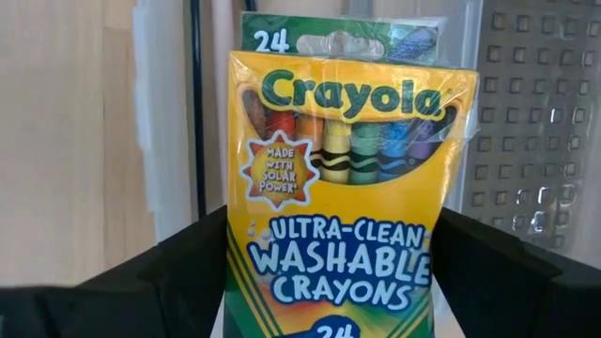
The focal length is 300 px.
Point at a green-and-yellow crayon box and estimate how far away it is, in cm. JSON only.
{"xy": [334, 207], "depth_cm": 8.0}
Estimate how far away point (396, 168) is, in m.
0.08
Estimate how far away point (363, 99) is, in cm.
7.6
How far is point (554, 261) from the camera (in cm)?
6.5
